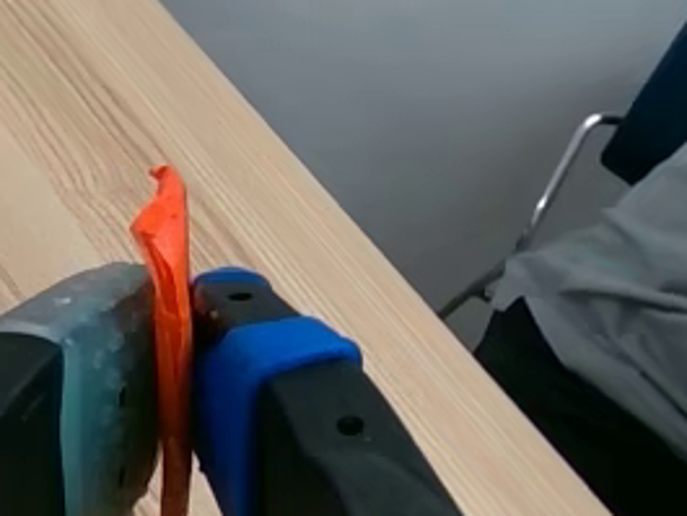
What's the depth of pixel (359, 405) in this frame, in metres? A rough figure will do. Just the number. 0.09
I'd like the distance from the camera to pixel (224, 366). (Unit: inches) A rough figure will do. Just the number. 4
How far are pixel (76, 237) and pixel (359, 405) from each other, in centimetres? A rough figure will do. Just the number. 45
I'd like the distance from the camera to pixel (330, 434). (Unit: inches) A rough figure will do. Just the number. 4
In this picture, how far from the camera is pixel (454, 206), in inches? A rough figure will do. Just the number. 45
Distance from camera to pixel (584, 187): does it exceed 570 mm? Yes.
